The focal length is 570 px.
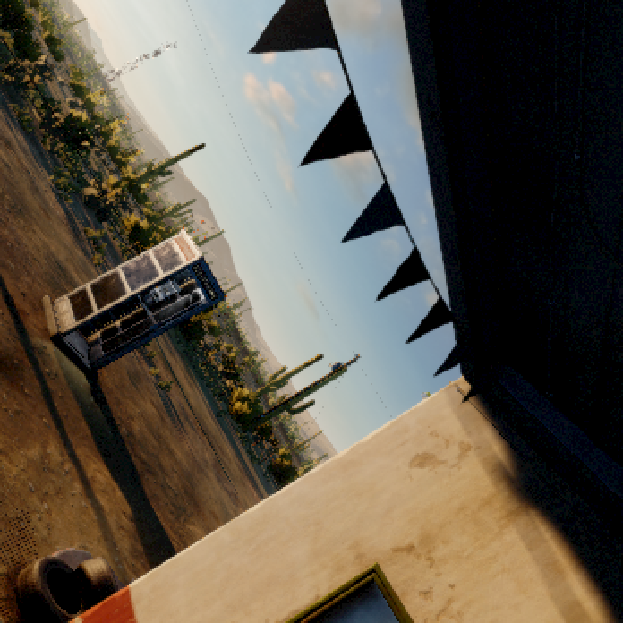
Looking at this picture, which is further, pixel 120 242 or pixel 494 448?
pixel 120 242

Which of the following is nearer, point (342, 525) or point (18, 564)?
point (342, 525)

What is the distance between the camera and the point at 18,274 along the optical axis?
962 cm

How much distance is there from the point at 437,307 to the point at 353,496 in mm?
1734

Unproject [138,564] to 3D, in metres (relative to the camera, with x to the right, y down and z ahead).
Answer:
(-2.18, 3.24, 7.12)

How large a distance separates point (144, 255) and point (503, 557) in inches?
320

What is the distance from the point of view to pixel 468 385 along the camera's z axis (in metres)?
4.83

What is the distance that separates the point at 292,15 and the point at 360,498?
11.0 ft

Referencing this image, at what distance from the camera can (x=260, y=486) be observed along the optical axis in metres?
28.5

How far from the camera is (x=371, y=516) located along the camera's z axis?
4263mm

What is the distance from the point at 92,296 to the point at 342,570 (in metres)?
7.25

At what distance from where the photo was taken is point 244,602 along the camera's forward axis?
409cm

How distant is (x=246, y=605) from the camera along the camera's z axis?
4.07 metres

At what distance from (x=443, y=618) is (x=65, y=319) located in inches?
312

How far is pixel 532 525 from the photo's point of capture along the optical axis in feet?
12.7

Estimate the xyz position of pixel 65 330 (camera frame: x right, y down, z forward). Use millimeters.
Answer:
(-3923, 350, 9343)

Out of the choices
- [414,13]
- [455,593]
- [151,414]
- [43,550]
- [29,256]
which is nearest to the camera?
[414,13]

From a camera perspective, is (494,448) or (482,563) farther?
(494,448)

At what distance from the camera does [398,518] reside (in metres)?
4.19

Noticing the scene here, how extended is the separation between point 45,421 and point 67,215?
12.0 meters

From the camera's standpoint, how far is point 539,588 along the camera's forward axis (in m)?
3.57

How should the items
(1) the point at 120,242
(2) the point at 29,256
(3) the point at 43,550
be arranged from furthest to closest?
(1) the point at 120,242 → (2) the point at 29,256 → (3) the point at 43,550

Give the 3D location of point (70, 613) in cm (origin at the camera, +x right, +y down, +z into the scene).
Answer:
(-209, 265, 488)
